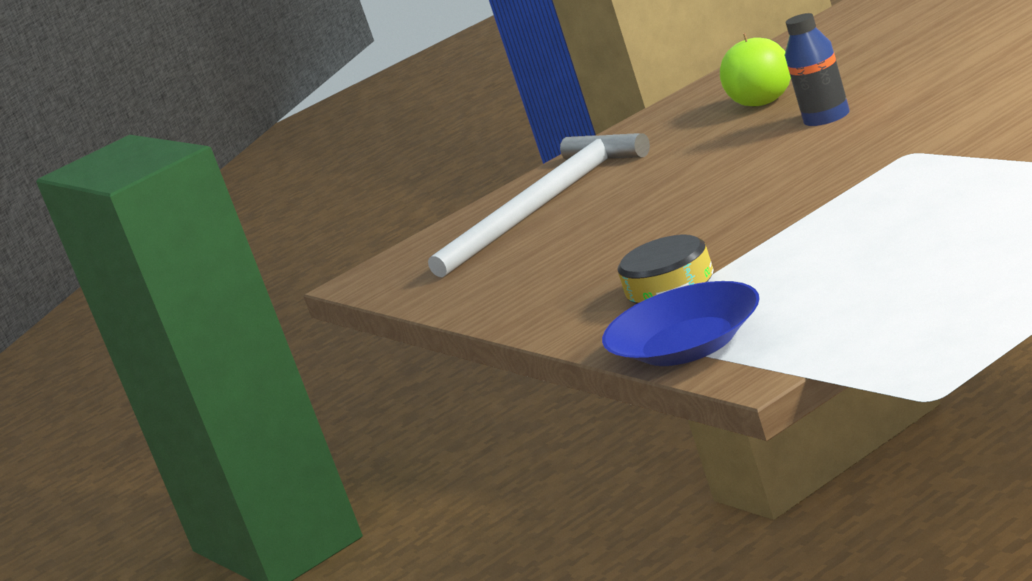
> The can seen at x=664, y=266 and pixel x=407, y=358: which of them is farther from the lens?
pixel x=407, y=358
> Range to the plate seen at x=682, y=323? Report lengths in meters.
1.87
> Is the gap between the camera and the bottle seen at x=814, y=73 smaller than 3 m?
yes
> how far is it the hammer seen at x=539, y=193 to the bottle seen at x=814, y=73
Report lengths in meters.
0.32
> How far away from the viewer does the hammer seen at x=539, y=193 sit? Report lengths in meters.
2.29
